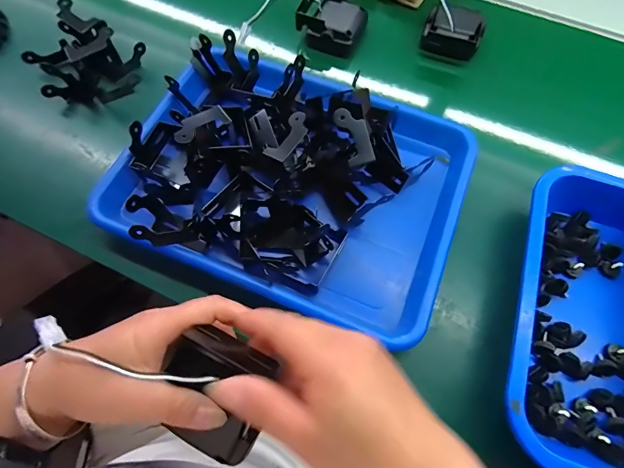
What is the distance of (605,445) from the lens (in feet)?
0.931

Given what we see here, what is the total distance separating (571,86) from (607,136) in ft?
0.486

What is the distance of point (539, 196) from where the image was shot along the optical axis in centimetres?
33.9

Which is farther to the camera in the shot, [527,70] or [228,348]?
[527,70]

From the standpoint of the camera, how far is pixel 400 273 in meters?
0.349

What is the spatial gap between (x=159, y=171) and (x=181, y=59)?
0.595 ft

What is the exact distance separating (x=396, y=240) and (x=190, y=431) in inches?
9.40

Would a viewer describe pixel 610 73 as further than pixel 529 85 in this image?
No

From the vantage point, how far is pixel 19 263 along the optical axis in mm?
552

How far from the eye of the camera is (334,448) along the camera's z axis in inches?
6.83

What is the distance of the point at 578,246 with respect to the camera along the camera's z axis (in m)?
0.349

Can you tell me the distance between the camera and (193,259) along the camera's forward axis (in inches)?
13.14

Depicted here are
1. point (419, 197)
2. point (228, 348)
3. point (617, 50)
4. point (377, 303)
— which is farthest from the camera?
point (617, 50)

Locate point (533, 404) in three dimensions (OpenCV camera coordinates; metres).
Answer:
(0.178, 0.137, 0.295)

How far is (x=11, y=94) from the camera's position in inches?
18.27

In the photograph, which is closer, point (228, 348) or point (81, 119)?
point (228, 348)

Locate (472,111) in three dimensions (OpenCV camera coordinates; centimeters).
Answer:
(46.0, -35.0, 104.9)

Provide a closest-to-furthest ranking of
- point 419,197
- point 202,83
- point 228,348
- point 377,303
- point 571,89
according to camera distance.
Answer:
point 228,348
point 377,303
point 419,197
point 202,83
point 571,89

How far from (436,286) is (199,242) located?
0.217 m

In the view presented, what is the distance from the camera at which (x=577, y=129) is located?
0.923m

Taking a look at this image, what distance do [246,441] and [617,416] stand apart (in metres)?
0.294

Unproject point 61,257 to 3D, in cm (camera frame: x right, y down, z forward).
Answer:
(-38.3, 3.6, 55.6)

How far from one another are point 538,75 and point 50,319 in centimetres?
111.6
